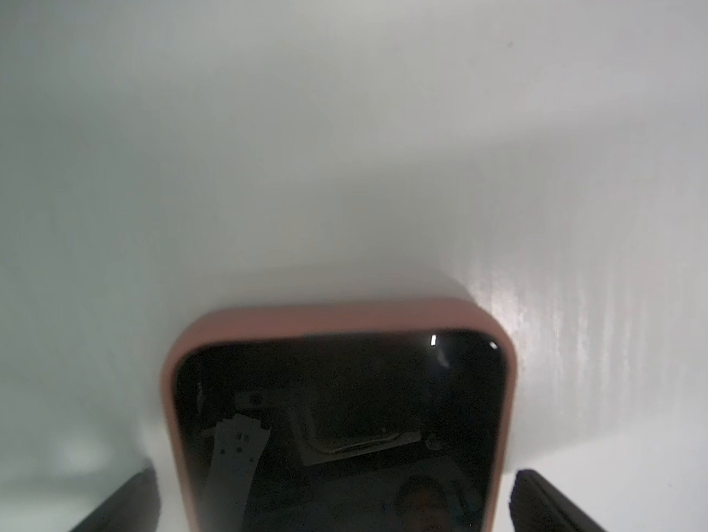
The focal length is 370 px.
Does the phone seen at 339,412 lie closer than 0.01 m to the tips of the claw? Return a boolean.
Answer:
false
